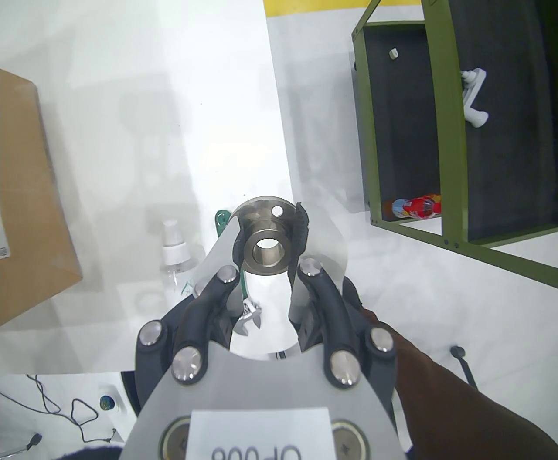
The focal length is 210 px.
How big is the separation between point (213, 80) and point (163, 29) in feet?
0.243

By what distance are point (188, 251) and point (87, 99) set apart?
19.9 centimetres

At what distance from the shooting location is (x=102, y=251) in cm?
24.9

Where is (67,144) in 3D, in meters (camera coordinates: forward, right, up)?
(0.225, -0.225, 0.091)

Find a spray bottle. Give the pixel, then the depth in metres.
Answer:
[172,248], 0.247 metres

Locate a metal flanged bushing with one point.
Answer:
(265,248)

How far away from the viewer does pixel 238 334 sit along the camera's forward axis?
0.262 m

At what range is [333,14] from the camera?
720 mm

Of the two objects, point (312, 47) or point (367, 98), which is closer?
point (367, 98)

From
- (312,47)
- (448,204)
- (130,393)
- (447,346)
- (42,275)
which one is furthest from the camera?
(447,346)

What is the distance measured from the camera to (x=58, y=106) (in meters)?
0.216

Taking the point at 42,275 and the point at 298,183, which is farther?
the point at 298,183

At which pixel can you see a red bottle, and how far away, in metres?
(415,207), 0.595 metres

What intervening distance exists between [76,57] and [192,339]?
318 millimetres

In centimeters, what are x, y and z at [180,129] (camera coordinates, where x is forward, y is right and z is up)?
(22.1, -9.4, 10.2)

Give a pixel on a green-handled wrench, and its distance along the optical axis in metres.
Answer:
[219, 218], 0.230 metres

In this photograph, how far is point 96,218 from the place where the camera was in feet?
0.792

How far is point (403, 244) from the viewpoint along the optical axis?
882 millimetres

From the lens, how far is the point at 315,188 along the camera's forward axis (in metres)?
0.827

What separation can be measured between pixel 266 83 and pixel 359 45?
0.666m

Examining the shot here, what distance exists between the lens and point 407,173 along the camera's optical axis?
70.7cm
